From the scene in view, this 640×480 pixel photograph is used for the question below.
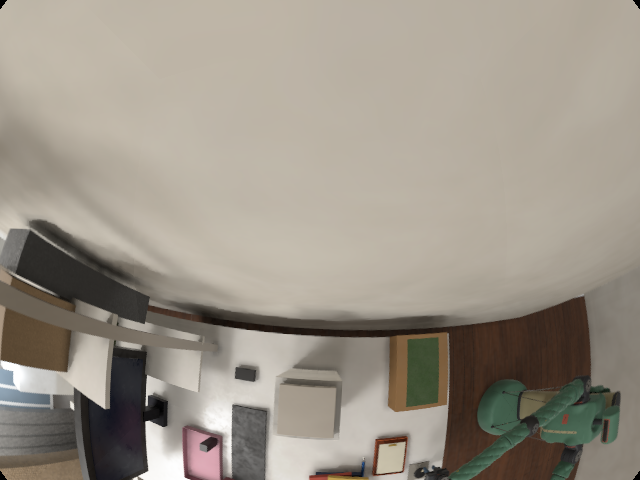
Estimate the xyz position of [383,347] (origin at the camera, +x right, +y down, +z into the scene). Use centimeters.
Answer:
(31.3, 53.1, 106.4)

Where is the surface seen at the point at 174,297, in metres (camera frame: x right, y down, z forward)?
(-0.776, 0.307, 1.080)

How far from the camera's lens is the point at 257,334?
3.614ft

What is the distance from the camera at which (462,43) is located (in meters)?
0.097

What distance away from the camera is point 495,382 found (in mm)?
1465

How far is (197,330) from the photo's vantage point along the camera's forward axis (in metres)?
1.100

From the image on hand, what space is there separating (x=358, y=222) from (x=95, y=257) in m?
0.919

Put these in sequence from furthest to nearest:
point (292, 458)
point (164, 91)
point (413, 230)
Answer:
1. point (292, 458)
2. point (413, 230)
3. point (164, 91)

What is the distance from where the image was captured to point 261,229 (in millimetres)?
346

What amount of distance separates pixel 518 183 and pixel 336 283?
0.457 meters

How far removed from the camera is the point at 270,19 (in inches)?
3.87

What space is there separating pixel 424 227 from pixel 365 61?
245 millimetres

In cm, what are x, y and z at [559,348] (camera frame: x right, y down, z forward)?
(272.8, 123.6, 150.3)

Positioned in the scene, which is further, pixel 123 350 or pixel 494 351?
pixel 494 351

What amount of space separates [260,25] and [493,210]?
327 mm

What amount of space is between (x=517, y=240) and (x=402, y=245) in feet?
0.752

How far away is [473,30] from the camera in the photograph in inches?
3.37

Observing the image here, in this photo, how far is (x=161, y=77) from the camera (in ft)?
0.410

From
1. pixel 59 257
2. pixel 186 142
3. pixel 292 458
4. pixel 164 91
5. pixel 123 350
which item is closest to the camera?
pixel 164 91

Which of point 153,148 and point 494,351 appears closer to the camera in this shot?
point 153,148

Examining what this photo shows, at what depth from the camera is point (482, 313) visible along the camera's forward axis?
45.48 inches

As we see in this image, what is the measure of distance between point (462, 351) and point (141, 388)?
7.567ft
